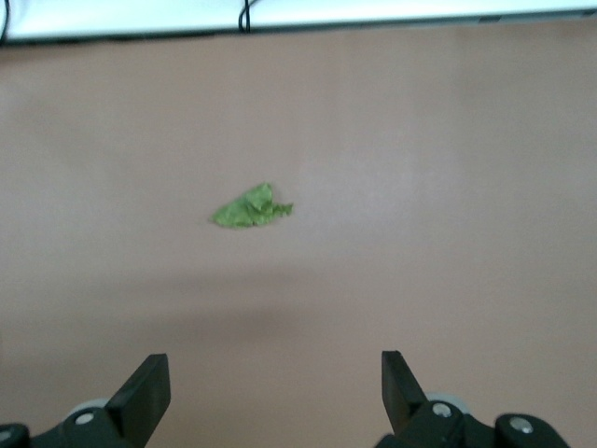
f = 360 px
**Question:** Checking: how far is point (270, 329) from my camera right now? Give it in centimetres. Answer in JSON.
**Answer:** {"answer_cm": 62.7}

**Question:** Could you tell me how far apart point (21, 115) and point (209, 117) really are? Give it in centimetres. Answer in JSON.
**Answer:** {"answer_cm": 33.3}

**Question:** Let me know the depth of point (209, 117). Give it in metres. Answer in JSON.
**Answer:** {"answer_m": 0.626}

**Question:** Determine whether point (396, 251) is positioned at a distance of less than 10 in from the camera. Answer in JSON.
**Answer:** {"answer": false}

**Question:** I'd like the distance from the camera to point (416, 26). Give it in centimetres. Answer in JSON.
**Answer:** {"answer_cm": 61.8}

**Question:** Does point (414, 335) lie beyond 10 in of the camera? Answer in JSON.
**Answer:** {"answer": true}

